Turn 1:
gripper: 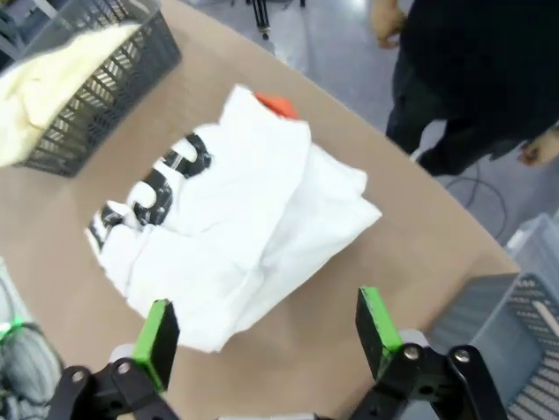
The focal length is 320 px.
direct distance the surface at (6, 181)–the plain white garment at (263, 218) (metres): 0.567
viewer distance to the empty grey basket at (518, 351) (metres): 0.338
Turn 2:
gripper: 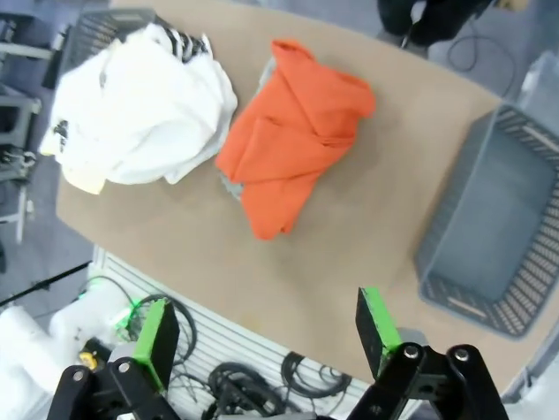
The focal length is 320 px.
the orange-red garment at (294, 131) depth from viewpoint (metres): 0.459
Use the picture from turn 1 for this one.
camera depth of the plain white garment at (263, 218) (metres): 0.297
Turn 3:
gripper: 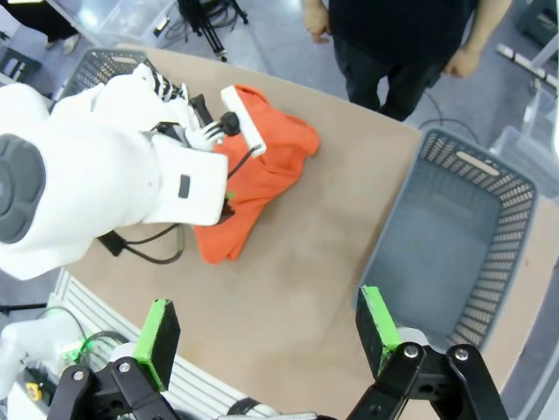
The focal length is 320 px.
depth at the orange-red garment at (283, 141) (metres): 0.532
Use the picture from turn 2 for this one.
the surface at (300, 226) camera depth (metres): 0.561
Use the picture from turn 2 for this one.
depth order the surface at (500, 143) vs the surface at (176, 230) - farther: surface at (176, 230)
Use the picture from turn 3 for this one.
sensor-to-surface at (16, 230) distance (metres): 0.140
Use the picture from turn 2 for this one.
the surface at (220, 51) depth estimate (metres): 0.545
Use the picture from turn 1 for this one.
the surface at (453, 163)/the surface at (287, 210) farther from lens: surface at (453, 163)
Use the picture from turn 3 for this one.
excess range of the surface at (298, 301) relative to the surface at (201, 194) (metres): 0.289
